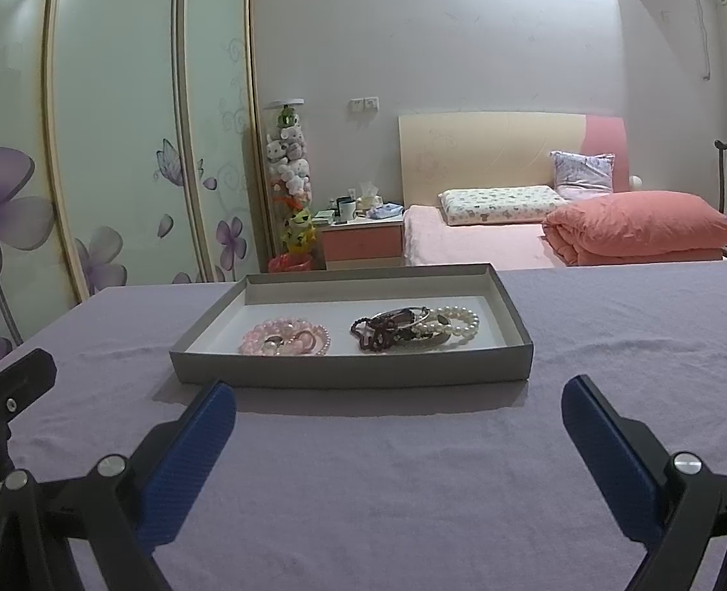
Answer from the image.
| pixel (x=665, y=423) range from camera | 9 inches |
| estimated 3D distance, pixel (x=309, y=551) to pixel (x=665, y=423) | 10 inches |
| more distant of pixel (x=555, y=132) / pixel (x=309, y=551) | pixel (x=555, y=132) |
| straight-line distance pixel (x=249, y=401) to pixel (x=158, y=246) | 50 inches |
| greater camera distance (pixel (x=514, y=282), pixel (x=426, y=339)) | pixel (x=514, y=282) |
| pixel (x=249, y=401) camera range | 13 inches |
